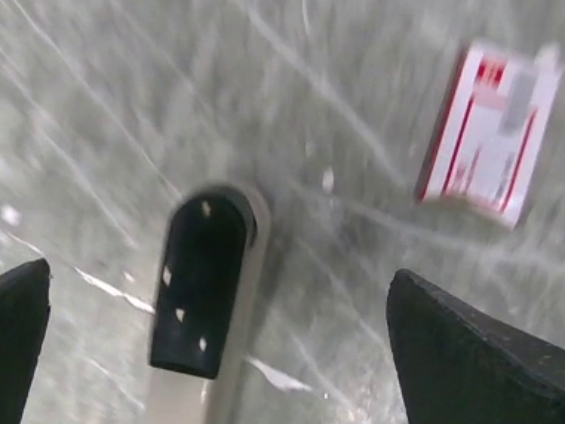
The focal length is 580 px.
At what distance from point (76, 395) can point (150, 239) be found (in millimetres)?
77

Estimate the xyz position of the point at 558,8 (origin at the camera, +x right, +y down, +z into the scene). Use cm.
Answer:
(11.7, -8.7, 25.4)

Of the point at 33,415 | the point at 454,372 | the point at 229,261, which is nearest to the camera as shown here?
the point at 454,372

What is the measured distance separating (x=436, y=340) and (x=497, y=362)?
0.024m

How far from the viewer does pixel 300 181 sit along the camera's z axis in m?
0.253

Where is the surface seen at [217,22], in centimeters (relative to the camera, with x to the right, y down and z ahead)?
(-2.9, -8.3, 25.4)

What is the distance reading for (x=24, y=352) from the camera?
0.130m

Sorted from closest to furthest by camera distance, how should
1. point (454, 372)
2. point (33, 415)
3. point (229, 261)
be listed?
1. point (454, 372)
2. point (229, 261)
3. point (33, 415)

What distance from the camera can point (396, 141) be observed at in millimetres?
253

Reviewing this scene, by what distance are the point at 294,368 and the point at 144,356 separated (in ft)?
0.215

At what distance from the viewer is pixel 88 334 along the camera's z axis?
252mm

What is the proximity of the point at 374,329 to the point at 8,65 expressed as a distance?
0.201 meters

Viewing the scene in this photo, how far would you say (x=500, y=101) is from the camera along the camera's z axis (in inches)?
9.50

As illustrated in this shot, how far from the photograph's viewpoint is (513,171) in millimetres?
241

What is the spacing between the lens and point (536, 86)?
0.792ft

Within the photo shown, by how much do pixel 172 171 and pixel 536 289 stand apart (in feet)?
0.534

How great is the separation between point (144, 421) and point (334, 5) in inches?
7.36

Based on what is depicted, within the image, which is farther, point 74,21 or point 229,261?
point 74,21

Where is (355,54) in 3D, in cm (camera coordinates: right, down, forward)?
(3.1, -6.8, 25.4)

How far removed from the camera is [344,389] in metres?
0.251

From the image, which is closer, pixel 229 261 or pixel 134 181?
pixel 229 261

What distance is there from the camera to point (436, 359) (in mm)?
114

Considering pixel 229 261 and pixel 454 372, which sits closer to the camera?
pixel 454 372
